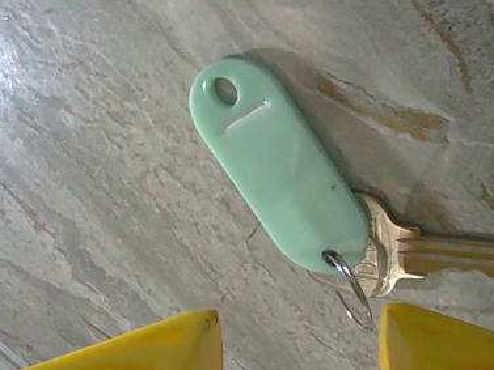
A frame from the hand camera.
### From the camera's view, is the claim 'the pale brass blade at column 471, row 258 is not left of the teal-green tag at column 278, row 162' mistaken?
No.

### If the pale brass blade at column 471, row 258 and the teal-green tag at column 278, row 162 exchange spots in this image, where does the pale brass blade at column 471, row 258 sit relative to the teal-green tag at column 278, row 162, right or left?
Left.

